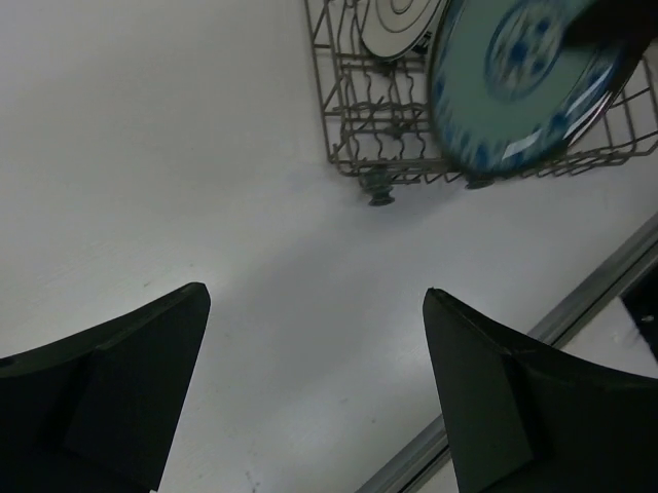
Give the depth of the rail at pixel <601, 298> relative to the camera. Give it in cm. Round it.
55 centimetres.
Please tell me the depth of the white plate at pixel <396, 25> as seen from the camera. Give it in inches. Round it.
18 inches.
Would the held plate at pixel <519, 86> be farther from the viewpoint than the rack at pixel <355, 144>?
No.
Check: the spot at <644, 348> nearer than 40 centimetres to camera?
No.
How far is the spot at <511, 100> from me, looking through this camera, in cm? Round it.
26 centimetres.
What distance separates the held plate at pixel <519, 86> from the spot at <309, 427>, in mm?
357 millimetres.
